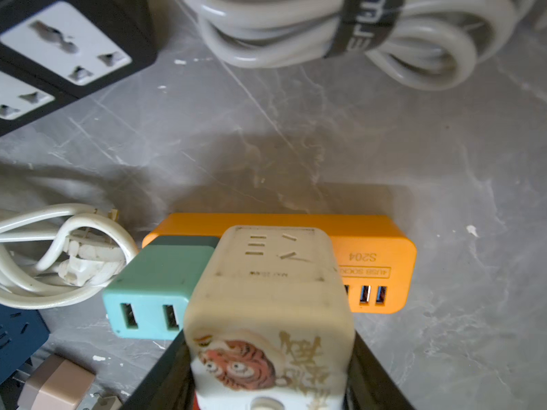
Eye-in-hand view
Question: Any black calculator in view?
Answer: No

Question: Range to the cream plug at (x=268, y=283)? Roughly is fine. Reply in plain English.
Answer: Depth: 8 centimetres.

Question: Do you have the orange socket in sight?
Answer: Yes

